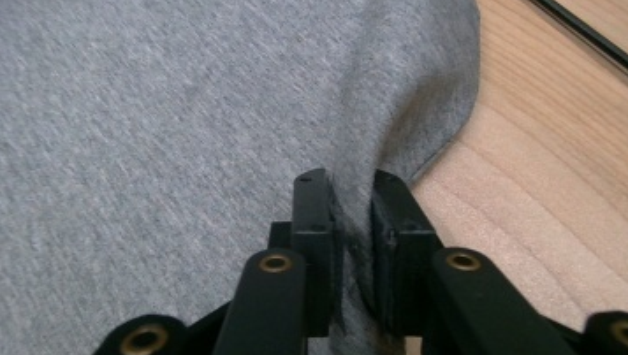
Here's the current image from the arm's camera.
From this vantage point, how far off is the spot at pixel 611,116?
~11.9 cm

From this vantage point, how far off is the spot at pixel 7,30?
~14.8 cm

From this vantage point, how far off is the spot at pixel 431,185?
~10.9 cm

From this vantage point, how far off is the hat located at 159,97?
~12.0 cm

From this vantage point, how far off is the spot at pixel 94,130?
~11.7 cm

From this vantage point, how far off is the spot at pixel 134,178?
~10.5 cm

